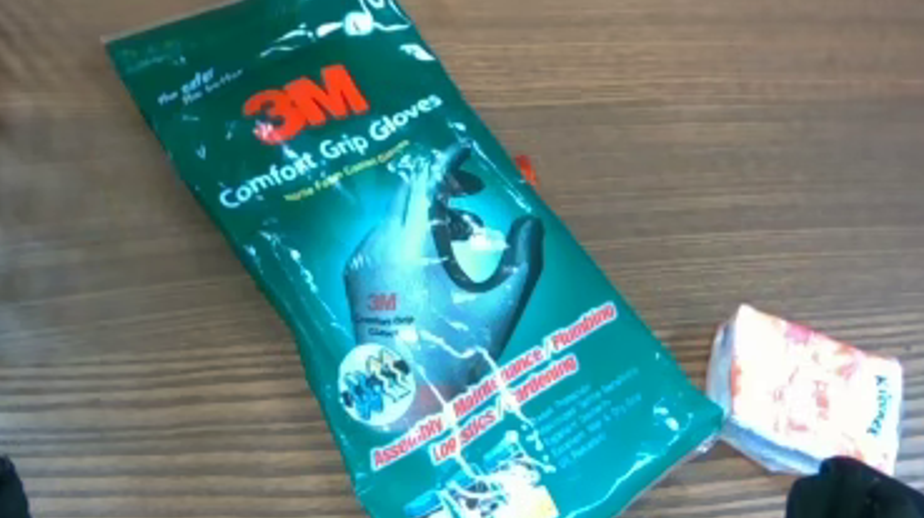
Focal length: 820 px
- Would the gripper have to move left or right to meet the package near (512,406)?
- Right.
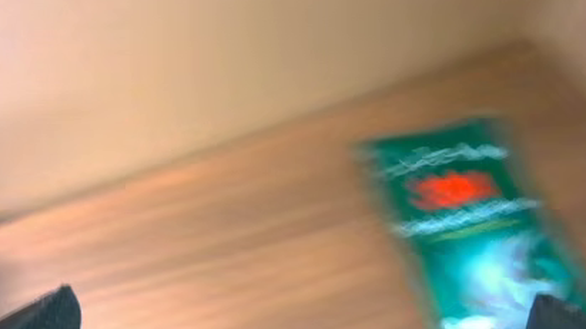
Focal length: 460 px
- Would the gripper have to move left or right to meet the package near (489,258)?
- Right.
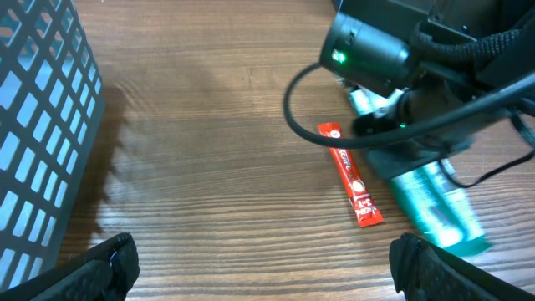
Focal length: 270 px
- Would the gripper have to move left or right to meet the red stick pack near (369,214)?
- Right.
